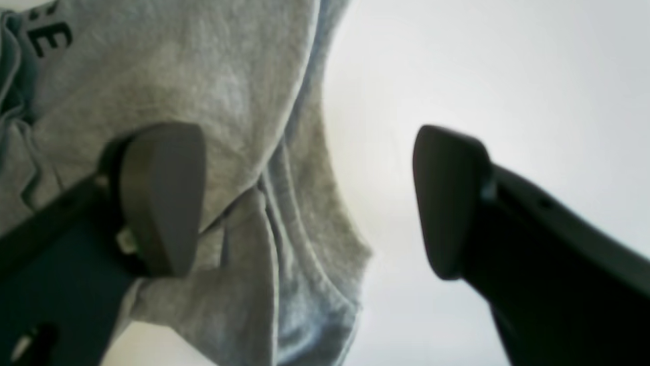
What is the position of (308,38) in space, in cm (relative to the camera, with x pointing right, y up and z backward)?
(-0.8, 7.2, -18.0)

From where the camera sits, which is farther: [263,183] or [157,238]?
[263,183]

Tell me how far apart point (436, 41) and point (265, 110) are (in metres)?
0.088

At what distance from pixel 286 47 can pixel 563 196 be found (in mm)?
142

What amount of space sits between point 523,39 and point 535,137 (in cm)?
4.4

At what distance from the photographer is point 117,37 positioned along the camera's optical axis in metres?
0.194

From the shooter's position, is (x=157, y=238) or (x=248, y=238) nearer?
(x=157, y=238)

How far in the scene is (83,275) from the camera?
0.221 ft

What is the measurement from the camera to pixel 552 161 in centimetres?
15.8

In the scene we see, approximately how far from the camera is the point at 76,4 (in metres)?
0.210

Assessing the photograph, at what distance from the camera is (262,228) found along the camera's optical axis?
0.558 feet

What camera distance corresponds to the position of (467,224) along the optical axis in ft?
0.254

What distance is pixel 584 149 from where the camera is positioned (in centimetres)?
15.5

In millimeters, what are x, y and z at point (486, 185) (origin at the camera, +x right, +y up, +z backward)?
(31, 0, -74)

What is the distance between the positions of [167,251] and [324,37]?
0.471ft

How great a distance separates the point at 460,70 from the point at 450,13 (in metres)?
0.028

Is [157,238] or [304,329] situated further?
[304,329]

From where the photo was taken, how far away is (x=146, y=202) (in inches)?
2.87

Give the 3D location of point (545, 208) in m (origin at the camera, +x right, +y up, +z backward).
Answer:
(0.040, -0.005, -0.069)

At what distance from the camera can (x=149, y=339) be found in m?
0.214
